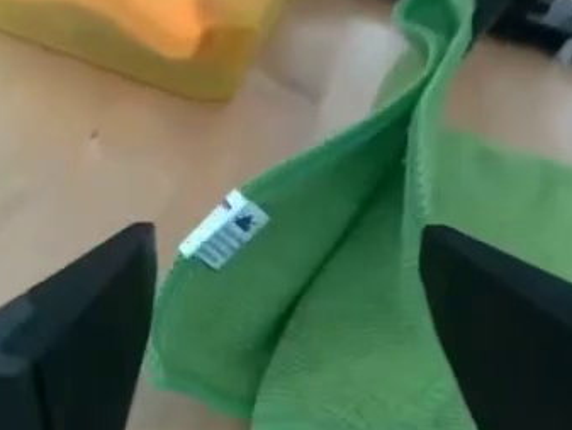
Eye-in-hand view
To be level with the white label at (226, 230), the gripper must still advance 3.2 cm.
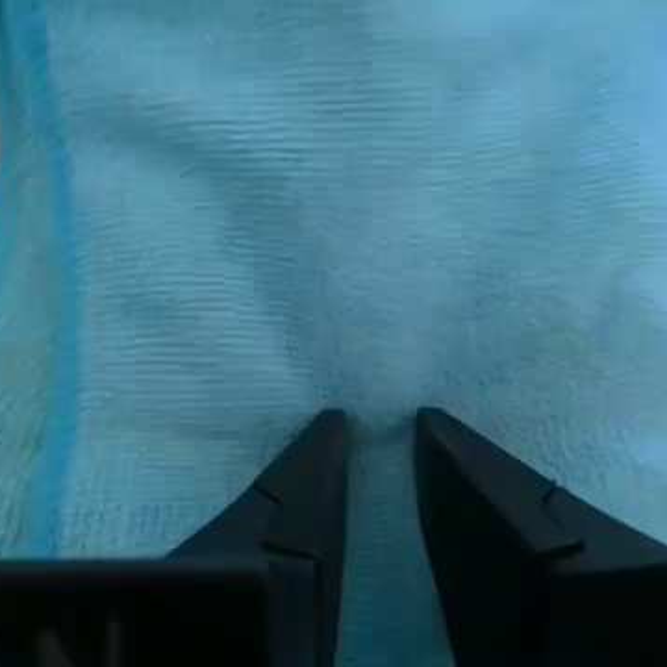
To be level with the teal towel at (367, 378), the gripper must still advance 0.8 cm.
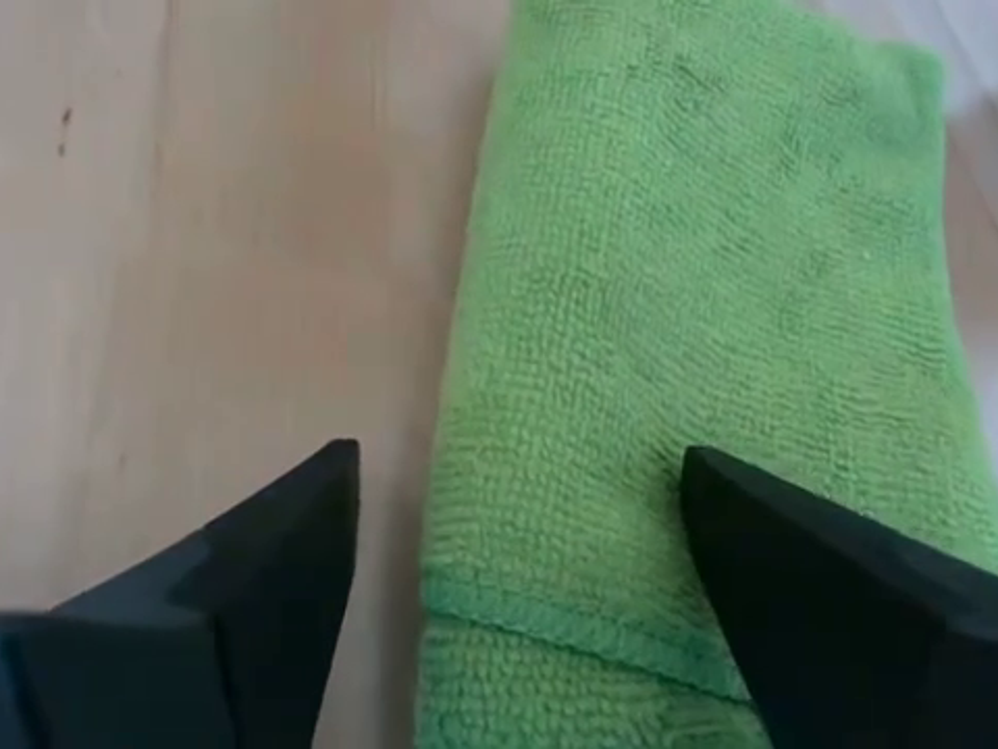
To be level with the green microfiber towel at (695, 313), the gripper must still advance 2.4 cm.
